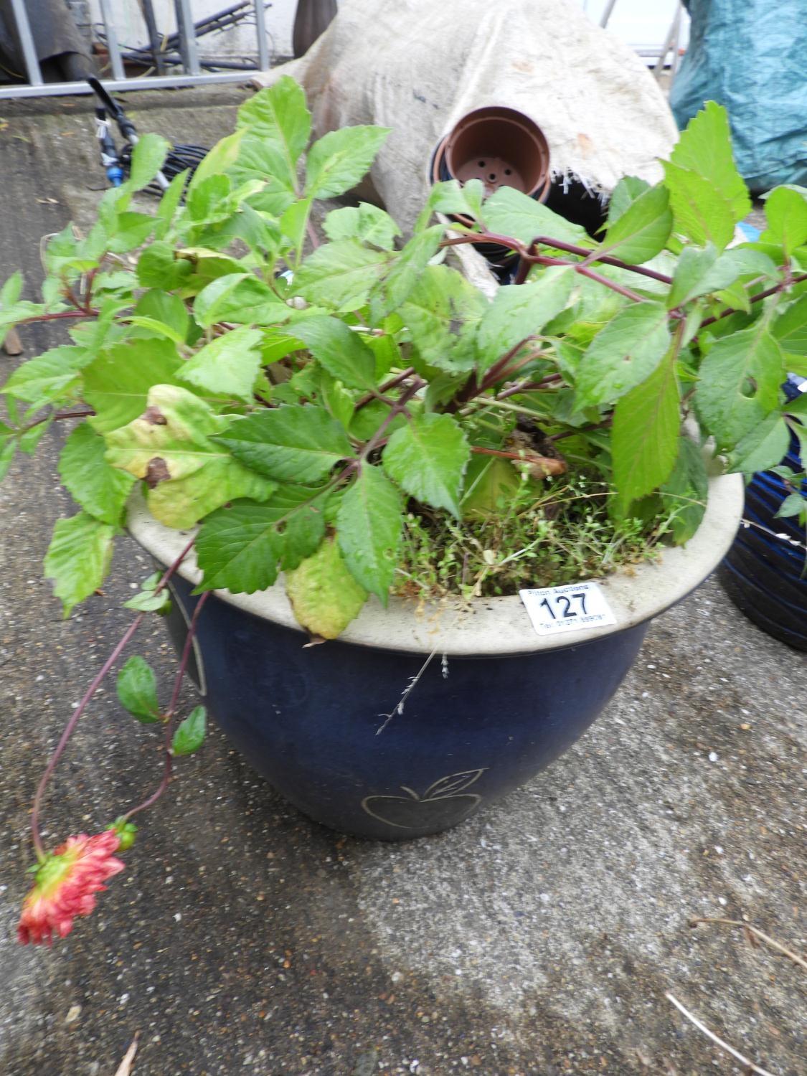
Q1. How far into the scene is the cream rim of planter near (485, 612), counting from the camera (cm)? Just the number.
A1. 79.1

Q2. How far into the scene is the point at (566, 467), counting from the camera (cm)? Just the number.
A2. 85.5

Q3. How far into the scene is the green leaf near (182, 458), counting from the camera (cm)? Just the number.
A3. 73.5

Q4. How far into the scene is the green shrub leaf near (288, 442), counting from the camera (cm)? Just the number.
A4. 73.5

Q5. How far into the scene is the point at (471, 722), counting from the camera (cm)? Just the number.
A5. 87.0

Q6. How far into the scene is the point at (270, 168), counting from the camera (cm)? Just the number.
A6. 87.2

